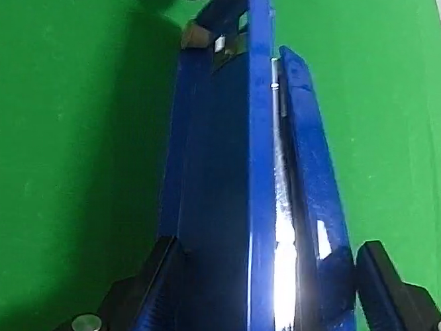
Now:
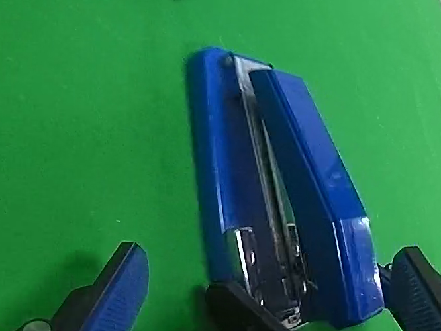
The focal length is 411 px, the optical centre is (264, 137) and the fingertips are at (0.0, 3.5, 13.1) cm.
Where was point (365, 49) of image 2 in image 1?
[369, 77]
